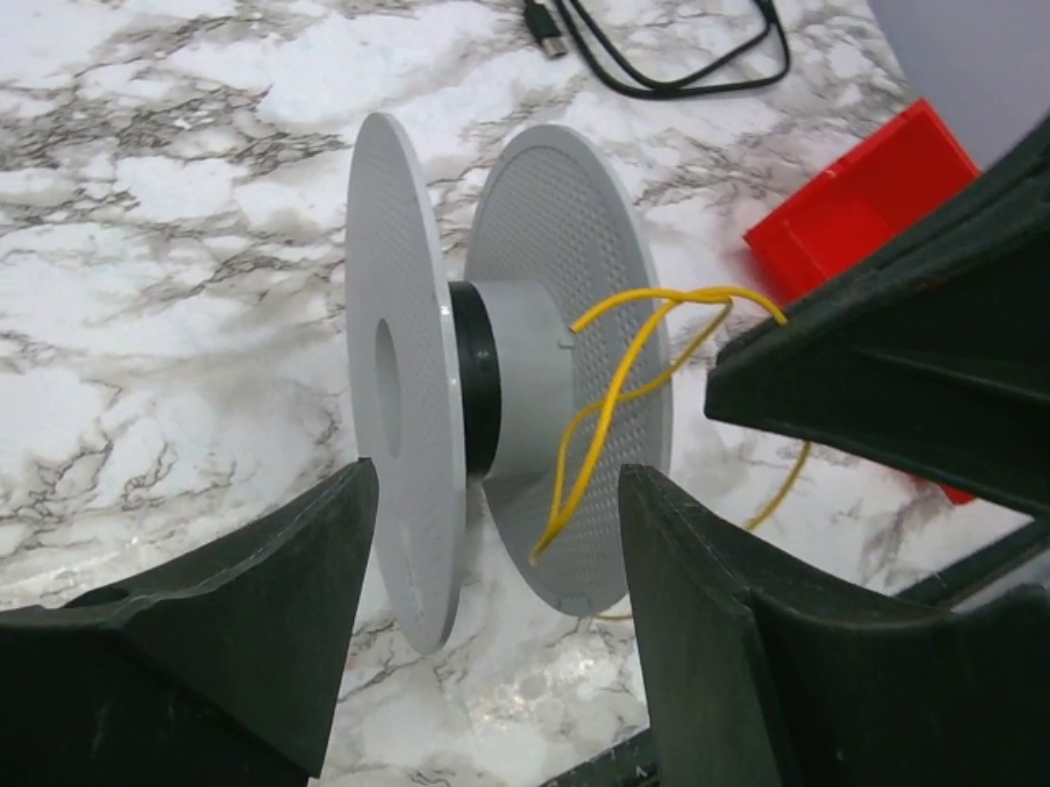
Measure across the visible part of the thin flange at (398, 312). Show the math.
True size ≈ 17.7 cm
Opposite edges: (379, 114), (431, 651)
Size in the image = √((431 - 379)² + (651 - 114)²) = 540 px
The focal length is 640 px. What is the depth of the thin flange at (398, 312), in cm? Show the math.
Distance from the camera = focal length × true size / size in the image = 640 × 17.7 / 540 = 21.0 cm
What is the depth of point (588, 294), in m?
0.22
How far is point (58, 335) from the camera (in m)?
0.31
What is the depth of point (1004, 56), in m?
0.58
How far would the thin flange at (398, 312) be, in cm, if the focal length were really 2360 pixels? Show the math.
Distance from the camera = focal length × true size / size in the image = 2360 × 17.7 / 540 = 77.4 cm
